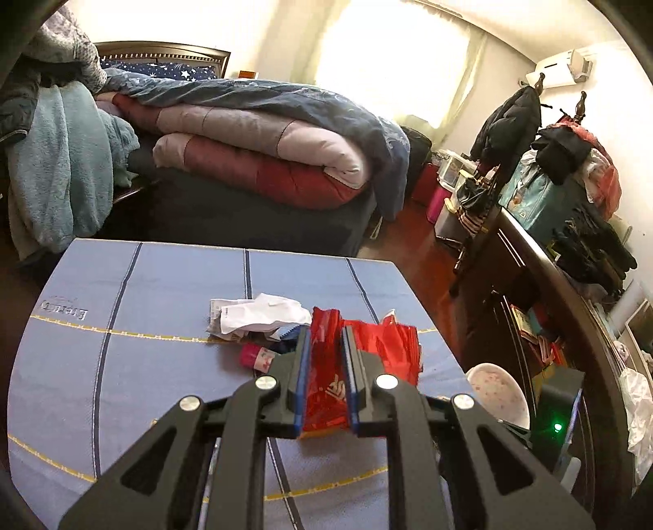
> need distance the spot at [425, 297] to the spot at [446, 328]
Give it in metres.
0.2
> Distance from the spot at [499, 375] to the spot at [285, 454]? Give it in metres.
0.5
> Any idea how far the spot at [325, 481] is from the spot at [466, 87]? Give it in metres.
3.3
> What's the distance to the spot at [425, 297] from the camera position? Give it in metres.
1.4
